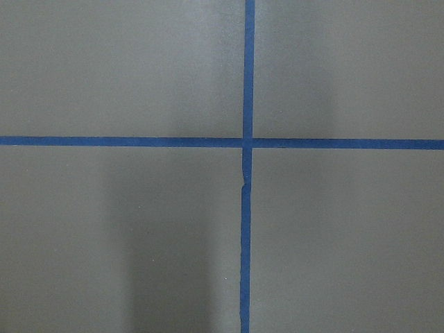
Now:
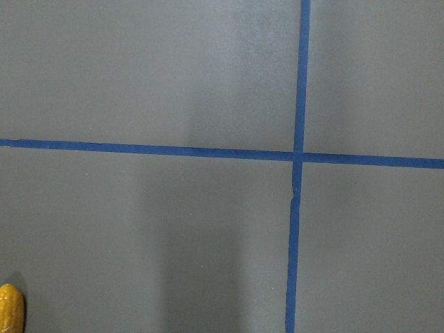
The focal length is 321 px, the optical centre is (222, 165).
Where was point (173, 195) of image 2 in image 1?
[120, 188]
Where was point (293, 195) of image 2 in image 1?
[244, 182]
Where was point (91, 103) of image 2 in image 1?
[30, 93]
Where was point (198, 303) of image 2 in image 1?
[151, 298]
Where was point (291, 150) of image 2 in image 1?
[240, 136]
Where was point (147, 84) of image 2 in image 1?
[88, 72]
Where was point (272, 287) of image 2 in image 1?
[225, 277]
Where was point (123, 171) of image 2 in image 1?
[67, 164]
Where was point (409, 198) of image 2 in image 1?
[359, 180]
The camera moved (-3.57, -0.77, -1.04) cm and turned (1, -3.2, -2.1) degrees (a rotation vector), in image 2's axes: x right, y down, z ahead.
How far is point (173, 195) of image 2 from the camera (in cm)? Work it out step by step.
In image 1: (120, 188)
Lens distortion: small
With the camera's turn undone = (120, 188) rotated by (-1, 3.2, 2.1) degrees = (138, 190)
Parallax in x = 138 − 173 = -35 px
Pixels from centre = 138 − 222 = -84 px
Depth = (focal length × move right − pixels from centre × move ahead) ÷ parallax = (321 × (-3.57) − (-84) × (-1.04)) ÷ (-35) = (-1145.97 − 87.36) ÷ (-35) = -1233.33 ÷ (-35) = 35.2 cm
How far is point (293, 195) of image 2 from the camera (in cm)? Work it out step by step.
In image 1: (244, 182)
Lens distortion: small
With the camera's turn undone = (244, 182) rotated by (-1, 3.2, 2.1) degrees = (261, 189)
Parallax in x = 261 − 293 = -32 px
Pixels from centre = 261 − 222 = 39 px
Depth = (focal length × move right − pixels from centre × move ahead) ÷ parallax = (321 × (-3.57) − 39 × (-1.04)) ÷ (-32) = (-1145.97 − (-40.56)) ÷ (-32) = -1105.41 ÷ (-32) = 34.5 cm
